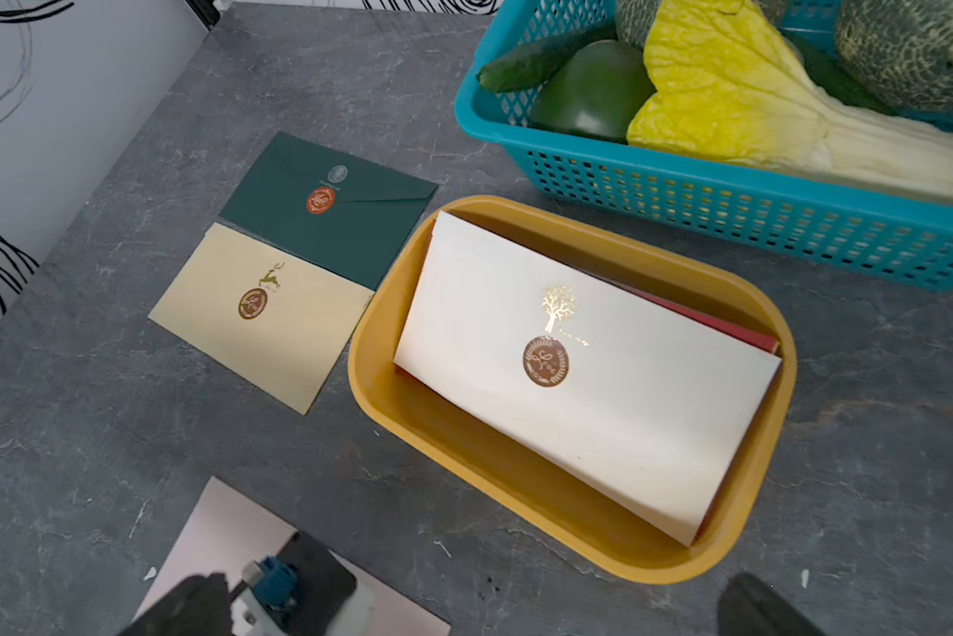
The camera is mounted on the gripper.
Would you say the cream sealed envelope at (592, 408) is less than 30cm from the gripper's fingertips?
Yes.
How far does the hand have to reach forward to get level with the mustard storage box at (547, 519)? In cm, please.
12.7
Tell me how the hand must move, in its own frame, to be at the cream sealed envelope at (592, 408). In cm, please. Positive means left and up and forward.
(-6.9, -9.4, 18.2)
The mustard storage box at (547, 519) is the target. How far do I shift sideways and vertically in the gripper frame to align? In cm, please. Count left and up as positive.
(-3.7, -11.9)
